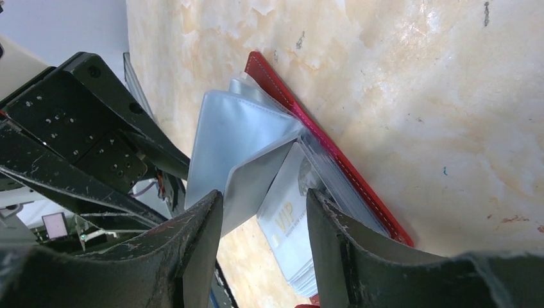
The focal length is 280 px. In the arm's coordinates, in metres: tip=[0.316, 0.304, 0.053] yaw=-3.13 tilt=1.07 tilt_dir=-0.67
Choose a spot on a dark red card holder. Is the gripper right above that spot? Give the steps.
Dark red card holder: at (259, 70)
Going straight down, the gripper lands at: (298, 185)
Error right in the picture ~ -0.056 m
Error up in the picture ~ 0.065 m
Picture right, in the arm's axes = (cos(yaw), sin(yaw)) = (cos(-3.13), sin(-3.13)) = (-1.000, -0.012)
Picture up, in the arm's axes = (-sin(yaw), cos(yaw)) = (0.012, -1.000)
Move = error right * picture right + error up * picture up = -0.056 * (-1.000, -0.012) + 0.065 * (0.012, -1.000) = (0.057, -0.064) m
Target = tip + move = (0.316, 0.304) + (0.057, -0.064) = (0.373, 0.240) m
Distance to move = sqrt(0.057**2 + (-0.064)**2) = 0.086 m
Lined up (within 0.02 m)? 0.086 >= 0.02, so no
